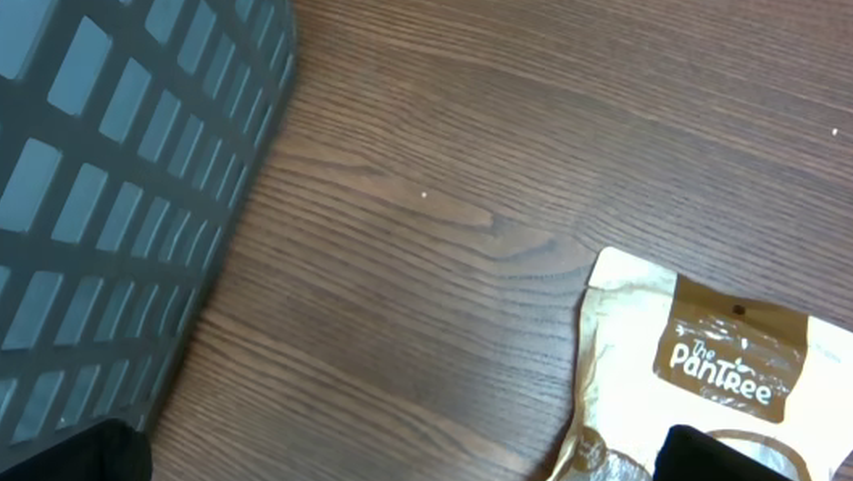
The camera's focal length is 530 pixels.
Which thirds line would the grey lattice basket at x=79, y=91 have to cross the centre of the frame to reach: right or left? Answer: Right
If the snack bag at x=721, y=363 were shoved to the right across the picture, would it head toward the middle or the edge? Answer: The edge
